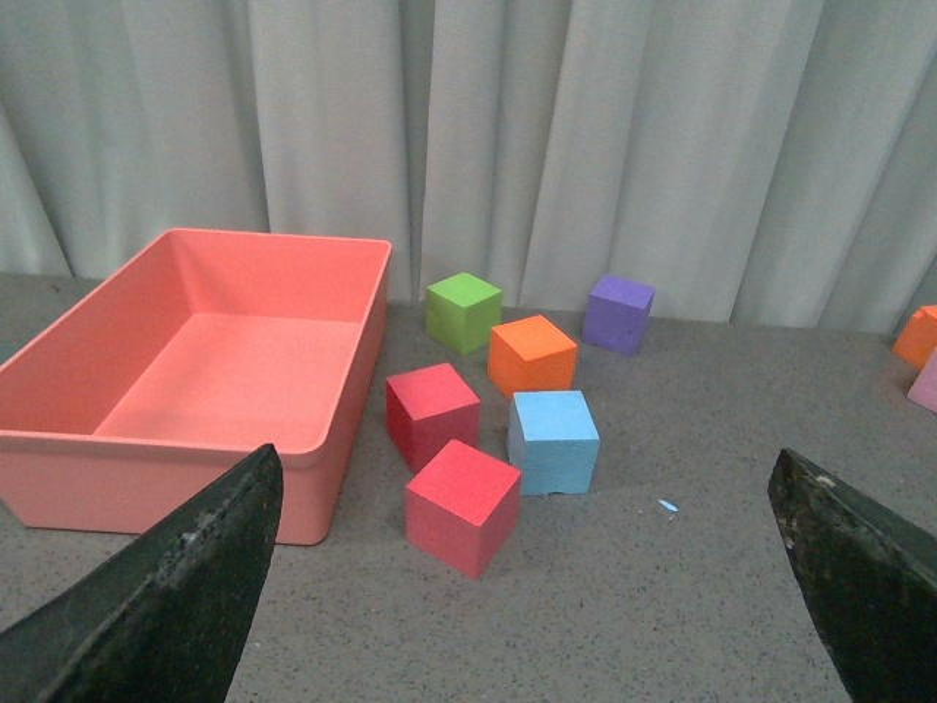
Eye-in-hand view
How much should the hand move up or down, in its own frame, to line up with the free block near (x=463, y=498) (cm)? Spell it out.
twenty centimetres down

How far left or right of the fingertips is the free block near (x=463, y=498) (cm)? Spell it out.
one centimetre to the left

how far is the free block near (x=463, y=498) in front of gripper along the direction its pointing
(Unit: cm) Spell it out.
twenty-one centimetres

